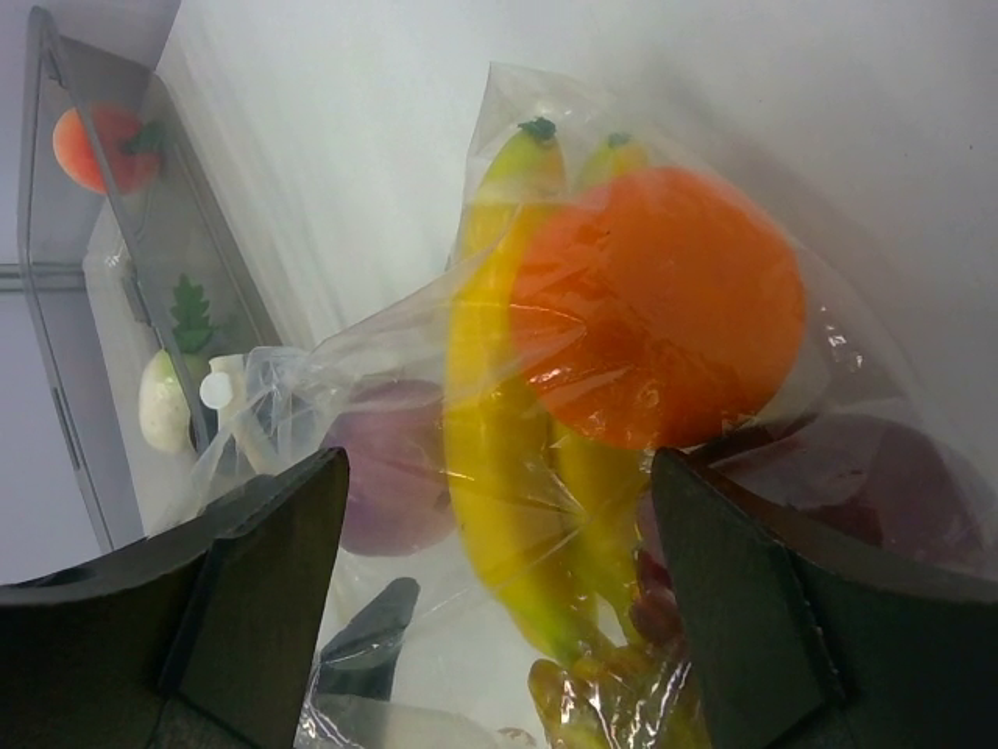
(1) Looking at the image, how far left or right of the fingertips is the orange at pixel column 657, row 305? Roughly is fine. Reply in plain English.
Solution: Around 40 mm right.
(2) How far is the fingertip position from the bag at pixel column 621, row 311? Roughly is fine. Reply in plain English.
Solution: The gap is 49 mm.
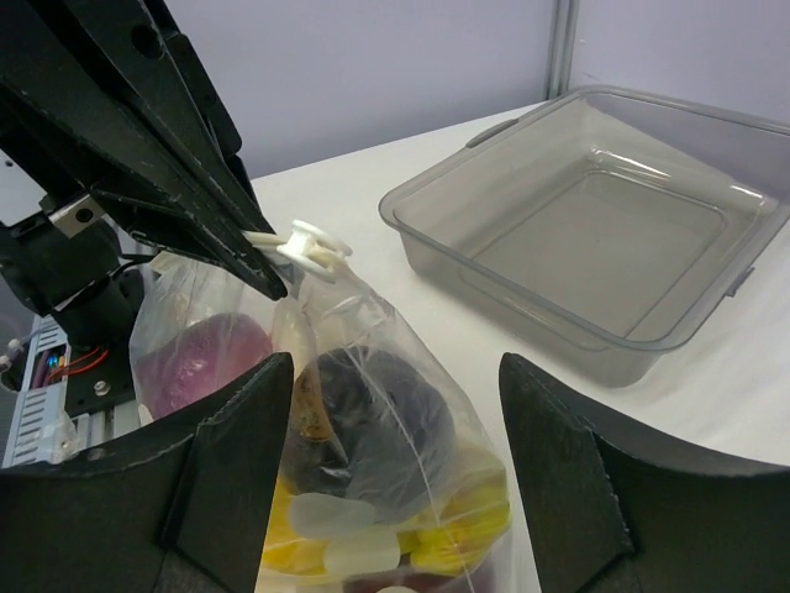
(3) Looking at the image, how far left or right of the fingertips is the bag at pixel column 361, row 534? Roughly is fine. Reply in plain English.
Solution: Around 12 mm left.
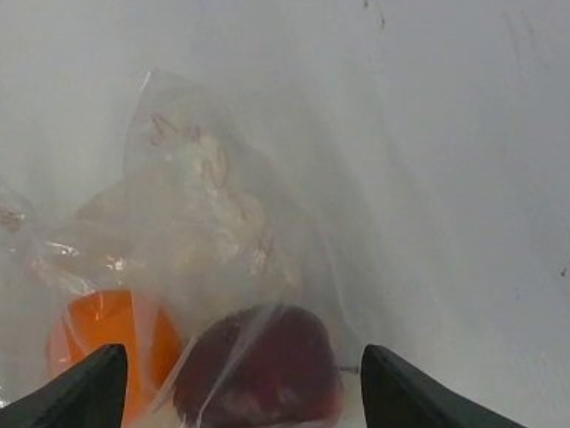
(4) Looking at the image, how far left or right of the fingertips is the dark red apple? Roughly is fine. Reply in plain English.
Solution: Around 7 mm right.
